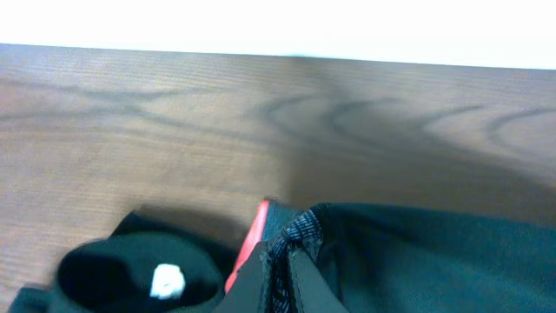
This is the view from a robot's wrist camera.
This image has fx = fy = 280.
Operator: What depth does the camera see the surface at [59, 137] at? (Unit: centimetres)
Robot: 38.3
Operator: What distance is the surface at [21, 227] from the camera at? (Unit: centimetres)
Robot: 34.1
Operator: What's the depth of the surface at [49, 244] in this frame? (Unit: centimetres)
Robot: 33.2
